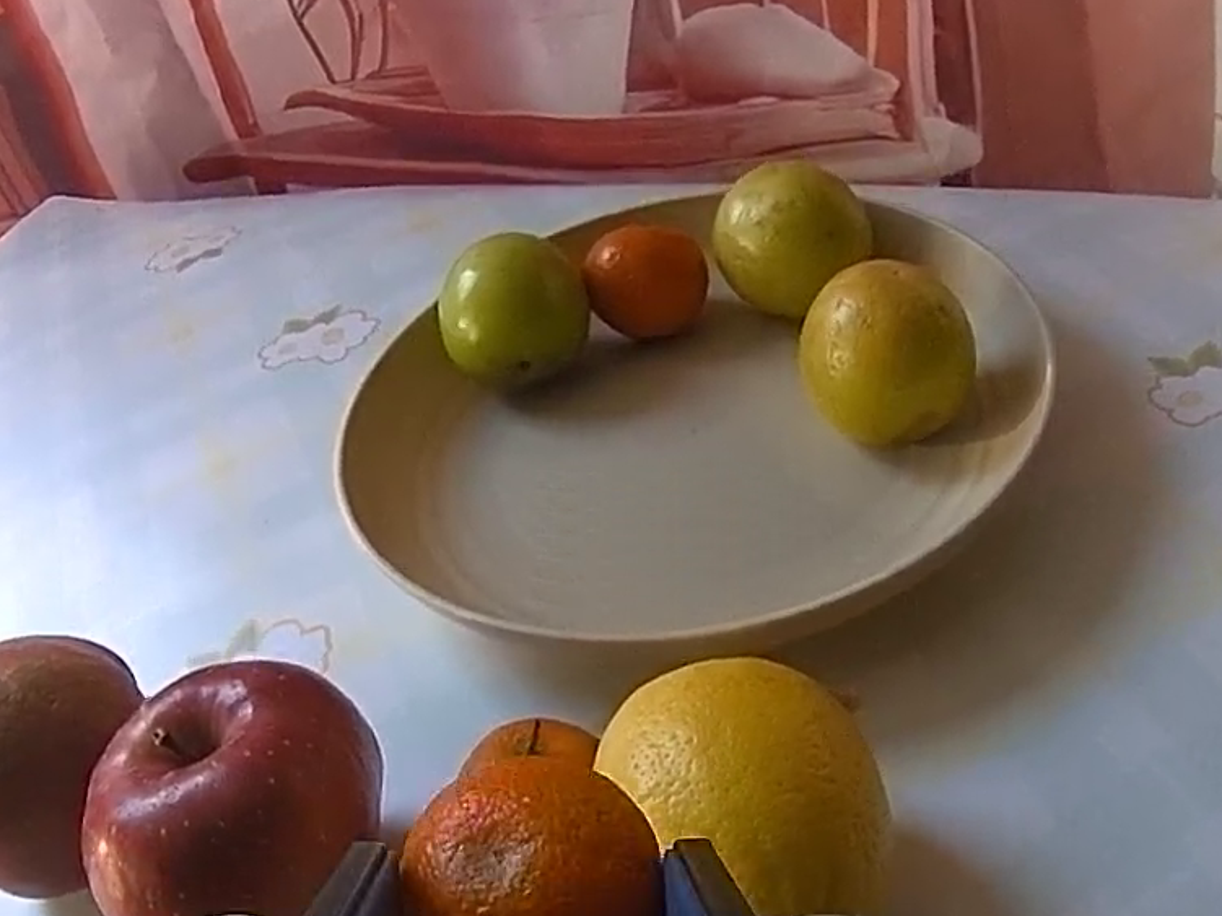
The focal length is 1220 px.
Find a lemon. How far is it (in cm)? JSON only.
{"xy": [750, 778], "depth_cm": 19.7}
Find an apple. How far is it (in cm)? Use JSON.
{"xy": [230, 802], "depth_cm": 21.9}
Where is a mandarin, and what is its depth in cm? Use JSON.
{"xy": [531, 879], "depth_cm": 12.9}
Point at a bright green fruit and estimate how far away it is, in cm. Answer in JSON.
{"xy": [514, 309], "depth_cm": 34.7}
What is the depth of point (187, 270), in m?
0.518
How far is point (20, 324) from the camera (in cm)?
53.6
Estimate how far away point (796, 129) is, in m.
0.530
